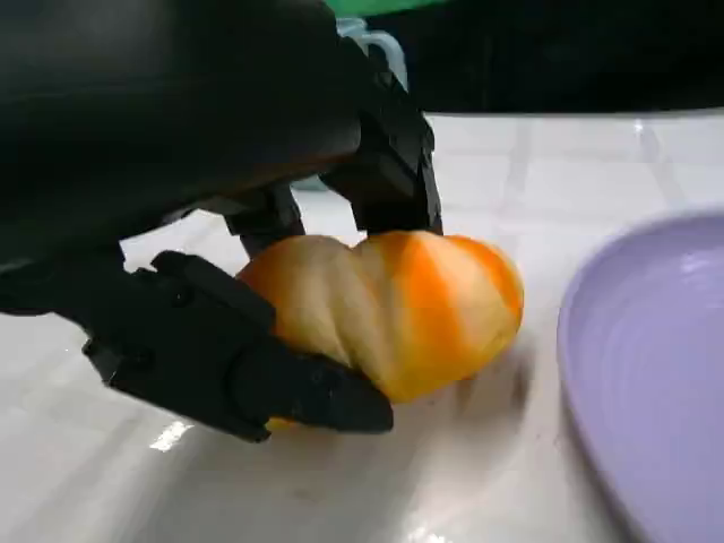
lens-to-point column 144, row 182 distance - 6.1 cm
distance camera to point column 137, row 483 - 14.6 cm
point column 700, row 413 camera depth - 13.9 cm
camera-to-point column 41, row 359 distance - 20.1 cm
